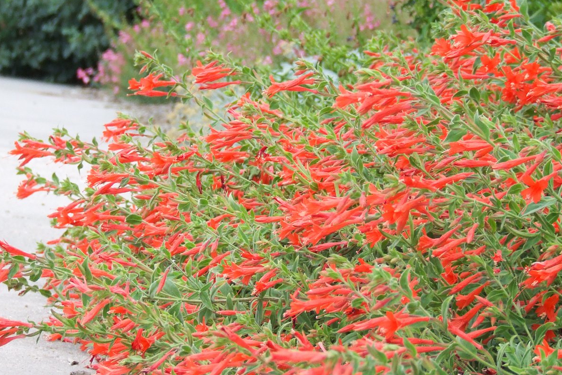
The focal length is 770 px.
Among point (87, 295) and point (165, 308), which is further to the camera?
point (165, 308)

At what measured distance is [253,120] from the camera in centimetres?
227

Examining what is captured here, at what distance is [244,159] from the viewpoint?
2.47m

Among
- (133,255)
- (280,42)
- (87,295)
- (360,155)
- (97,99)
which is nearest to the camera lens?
(87,295)

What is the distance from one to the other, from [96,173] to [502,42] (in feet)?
3.99

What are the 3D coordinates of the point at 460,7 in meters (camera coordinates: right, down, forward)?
(0.51, -0.51, 2.18)

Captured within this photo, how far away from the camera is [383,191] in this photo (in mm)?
1492

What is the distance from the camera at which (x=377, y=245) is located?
172 centimetres

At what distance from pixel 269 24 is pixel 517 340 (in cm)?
280

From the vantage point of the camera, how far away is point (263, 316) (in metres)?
1.91

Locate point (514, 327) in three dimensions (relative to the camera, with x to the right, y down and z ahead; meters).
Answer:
(0.52, 0.31, 1.71)

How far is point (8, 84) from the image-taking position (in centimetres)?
1017

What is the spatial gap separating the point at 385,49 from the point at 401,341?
300cm

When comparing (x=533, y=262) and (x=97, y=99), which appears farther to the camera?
(x=97, y=99)

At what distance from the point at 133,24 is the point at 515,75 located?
9.34 meters

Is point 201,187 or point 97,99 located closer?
point 201,187

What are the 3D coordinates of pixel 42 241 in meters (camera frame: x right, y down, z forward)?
(-1.23, 0.28, 3.95)

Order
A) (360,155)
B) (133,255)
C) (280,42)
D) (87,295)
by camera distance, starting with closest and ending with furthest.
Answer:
1. (87,295)
2. (360,155)
3. (133,255)
4. (280,42)

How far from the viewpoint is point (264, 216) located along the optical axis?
83.6 inches

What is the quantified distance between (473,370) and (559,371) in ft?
0.98

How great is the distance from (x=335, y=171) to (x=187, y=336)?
1.74ft

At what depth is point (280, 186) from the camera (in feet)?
8.00

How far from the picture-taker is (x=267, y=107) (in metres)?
2.36
